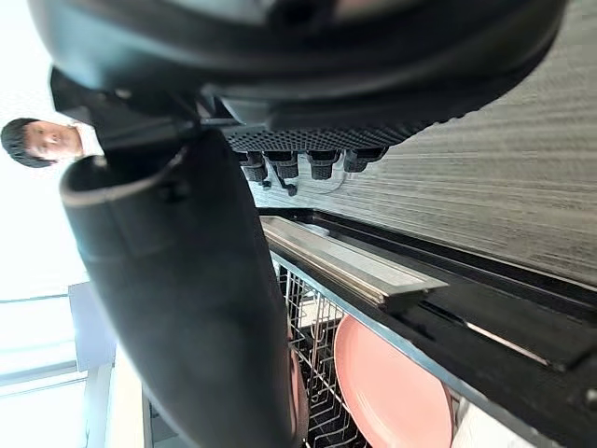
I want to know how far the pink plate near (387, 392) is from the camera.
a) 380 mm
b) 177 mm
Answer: a)
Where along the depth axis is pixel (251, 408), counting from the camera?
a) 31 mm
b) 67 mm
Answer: b)
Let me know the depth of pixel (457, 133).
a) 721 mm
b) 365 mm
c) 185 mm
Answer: a)
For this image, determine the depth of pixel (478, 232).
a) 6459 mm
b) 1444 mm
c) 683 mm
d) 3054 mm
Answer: c)
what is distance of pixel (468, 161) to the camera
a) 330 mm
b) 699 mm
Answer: b)
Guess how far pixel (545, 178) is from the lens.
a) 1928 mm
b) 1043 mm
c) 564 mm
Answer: c)
